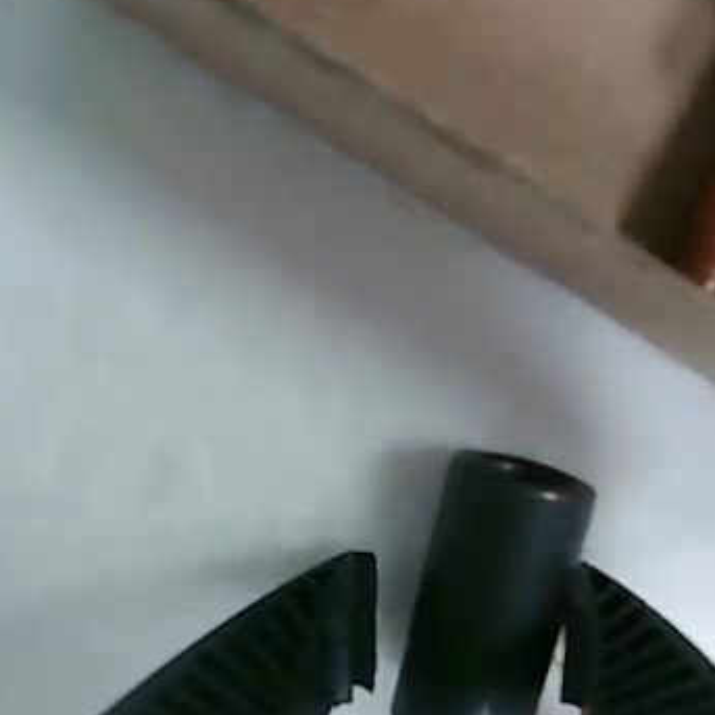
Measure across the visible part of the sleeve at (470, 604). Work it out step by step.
Real size ≈ 1.8 cm
Edges: (418, 592), (562, 627)
Size in pixels = √((562 − 418)² + (627 − 592)²) = 148 px
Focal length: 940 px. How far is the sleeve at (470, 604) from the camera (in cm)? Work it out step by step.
Distance from the camera = focal length × real size / size in pixels = 940 × 1.8 / 148 = 11.4 cm
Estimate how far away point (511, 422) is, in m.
0.116
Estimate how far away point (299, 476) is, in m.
0.116
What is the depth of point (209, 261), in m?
0.111
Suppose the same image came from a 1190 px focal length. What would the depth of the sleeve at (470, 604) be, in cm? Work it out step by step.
Distance from the camera = focal length × real size / size in pixels = 1190 × 1.8 / 148 = 14.5 cm
